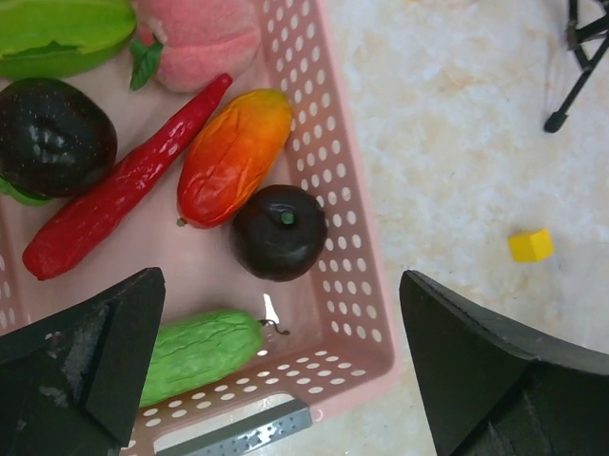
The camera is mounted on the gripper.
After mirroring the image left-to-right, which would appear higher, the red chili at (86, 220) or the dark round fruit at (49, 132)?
the dark round fruit
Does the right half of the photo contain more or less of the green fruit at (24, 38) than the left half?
less
